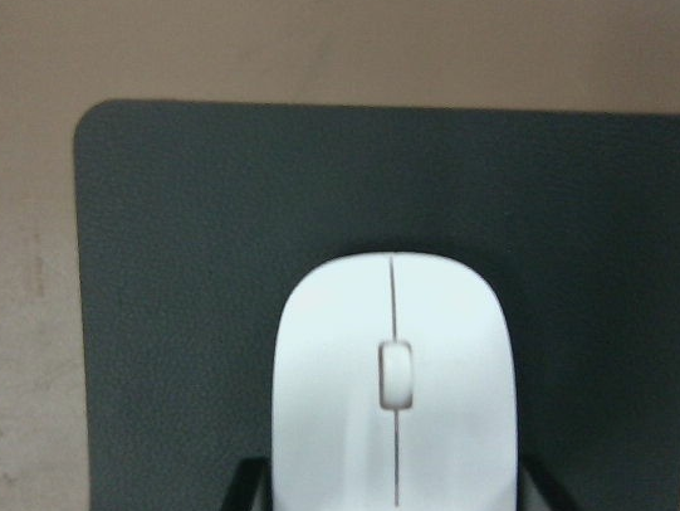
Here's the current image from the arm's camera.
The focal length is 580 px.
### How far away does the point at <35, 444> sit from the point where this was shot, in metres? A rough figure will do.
About 0.16 metres

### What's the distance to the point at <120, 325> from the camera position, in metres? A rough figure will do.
About 0.15 metres

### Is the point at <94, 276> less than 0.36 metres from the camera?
Yes

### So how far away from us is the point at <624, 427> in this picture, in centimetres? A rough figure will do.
About 16 centimetres

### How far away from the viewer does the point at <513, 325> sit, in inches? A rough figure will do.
About 6 inches

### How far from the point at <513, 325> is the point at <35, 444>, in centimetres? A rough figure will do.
About 13 centimetres

